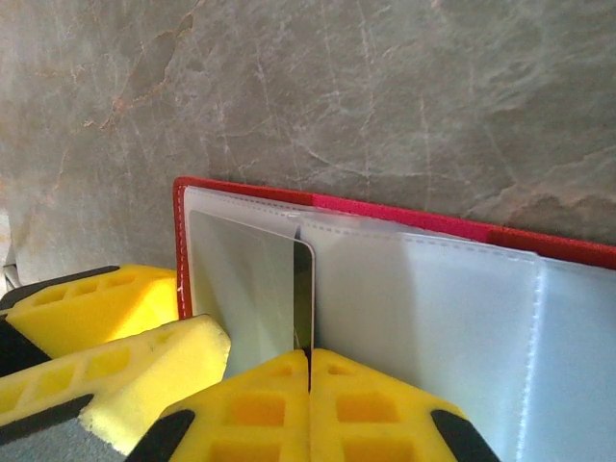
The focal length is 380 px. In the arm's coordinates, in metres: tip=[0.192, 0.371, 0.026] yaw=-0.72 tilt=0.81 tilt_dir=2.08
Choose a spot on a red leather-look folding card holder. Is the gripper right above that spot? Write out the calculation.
Red leather-look folding card holder: pixel (385, 218)
Where the gripper would land: (338, 355)
Offset right in the image: about 0.015 m
Offset up in the image: about 0.039 m
Image right, in the arm's axes = (cos(yaw), sin(yaw)) = (cos(-0.72), sin(-0.72)) = (0.752, -0.659)
Image up, in the arm's axes = (-sin(yaw), cos(yaw)) = (0.659, 0.752)
Move = offset right * image right + offset up * image up = 0.015 * (0.752, -0.659) + 0.039 * (0.659, 0.752) = (0.037, 0.019) m
Goal = tip + move = (0.192, 0.371) + (0.037, 0.019) = (0.229, 0.390) m
Distance to move = sqrt(0.037^2 + 0.019^2) = 0.042 m
Lined up (within 0.02 m)? 0.042 >= 0.02, so no
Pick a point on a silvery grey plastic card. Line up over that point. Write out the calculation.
Silvery grey plastic card: pixel (244, 290)
Where the gripper would land: (338, 355)
Offset right in the image: about -0.022 m
Offset up in the image: about 0.016 m
Image right, in the arm's axes = (cos(yaw), sin(yaw)) = (cos(-0.72), sin(-0.72)) = (0.752, -0.659)
Image up, in the arm's axes = (-sin(yaw), cos(yaw)) = (0.659, 0.752)
Move = offset right * image right + offset up * image up = -0.022 * (0.752, -0.659) + 0.016 * (0.659, 0.752) = (-0.006, 0.027) m
Goal = tip + move = (0.192, 0.371) + (-0.006, 0.027) = (0.186, 0.398) m
Distance to move = sqrt((-0.006)^2 + 0.027^2) = 0.028 m
Lined up before the move (within 0.02 m)? 0.028 >= 0.02, so no
